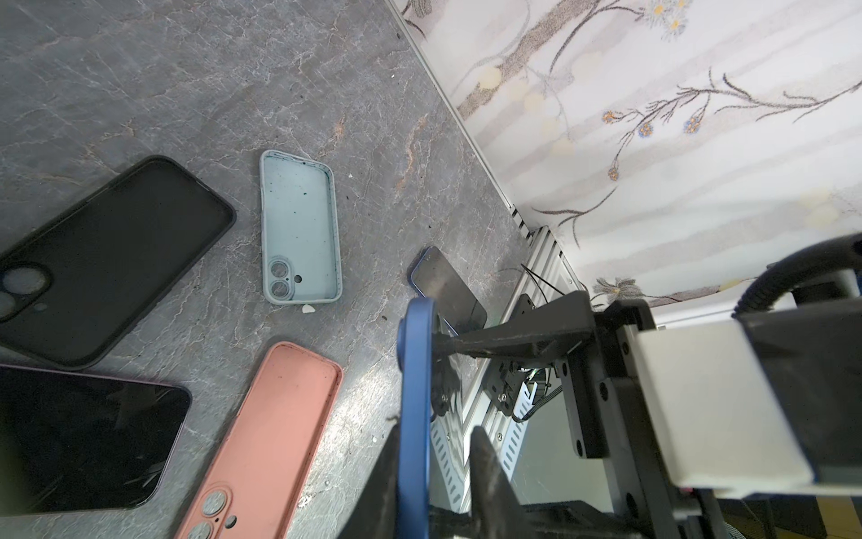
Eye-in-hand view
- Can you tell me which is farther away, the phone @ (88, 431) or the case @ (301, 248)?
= case
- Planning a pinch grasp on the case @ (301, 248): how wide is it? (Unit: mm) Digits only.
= 76
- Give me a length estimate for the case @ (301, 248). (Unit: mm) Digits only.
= 152
